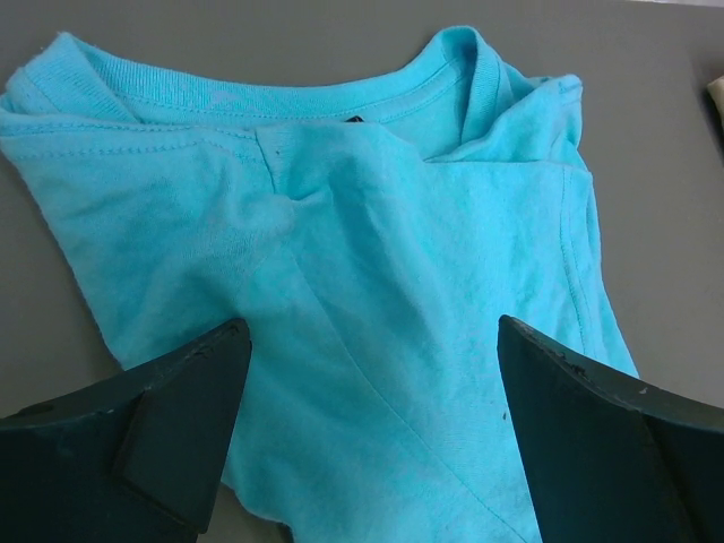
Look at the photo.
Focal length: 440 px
How far forward until the jaws are level with the turquoise cloth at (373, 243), in inches? -> ~1.3 inches.
